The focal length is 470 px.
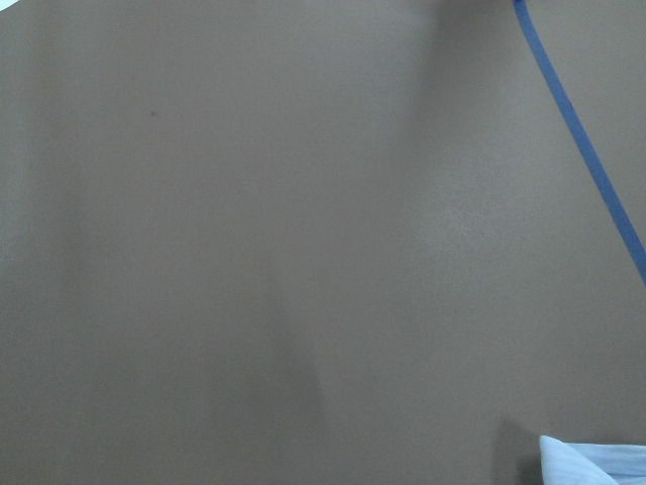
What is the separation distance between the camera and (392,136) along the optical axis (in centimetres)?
31.1

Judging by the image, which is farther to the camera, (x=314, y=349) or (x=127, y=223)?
(x=127, y=223)

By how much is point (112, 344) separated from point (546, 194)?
0.892 ft

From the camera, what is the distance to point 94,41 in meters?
0.34

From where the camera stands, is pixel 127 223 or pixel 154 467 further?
pixel 127 223

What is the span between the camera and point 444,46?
0.34 meters

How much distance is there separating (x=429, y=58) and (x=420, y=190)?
0.359ft

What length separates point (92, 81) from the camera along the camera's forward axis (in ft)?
1.07

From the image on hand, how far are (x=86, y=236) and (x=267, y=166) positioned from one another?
0.385ft

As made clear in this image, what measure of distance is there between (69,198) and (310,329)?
171 millimetres

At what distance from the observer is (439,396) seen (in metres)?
0.25

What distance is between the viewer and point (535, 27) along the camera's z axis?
35.0cm

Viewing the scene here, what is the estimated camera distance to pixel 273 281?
0.888 feet

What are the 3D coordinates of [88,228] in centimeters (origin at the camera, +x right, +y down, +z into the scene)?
(-14.1, -1.0, 28.2)

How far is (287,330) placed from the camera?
260mm

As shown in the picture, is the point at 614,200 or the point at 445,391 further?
the point at 614,200

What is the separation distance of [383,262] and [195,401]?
0.13m

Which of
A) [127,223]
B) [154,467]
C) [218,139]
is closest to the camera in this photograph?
[154,467]

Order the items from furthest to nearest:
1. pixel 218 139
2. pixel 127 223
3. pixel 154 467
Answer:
pixel 218 139, pixel 127 223, pixel 154 467

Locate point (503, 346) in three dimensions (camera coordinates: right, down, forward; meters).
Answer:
(0.099, 0.055, 0.258)

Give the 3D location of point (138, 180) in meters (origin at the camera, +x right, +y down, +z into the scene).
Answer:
(-0.116, -0.041, 0.296)

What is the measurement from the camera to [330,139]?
0.31 meters

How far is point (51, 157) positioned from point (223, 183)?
11.3cm
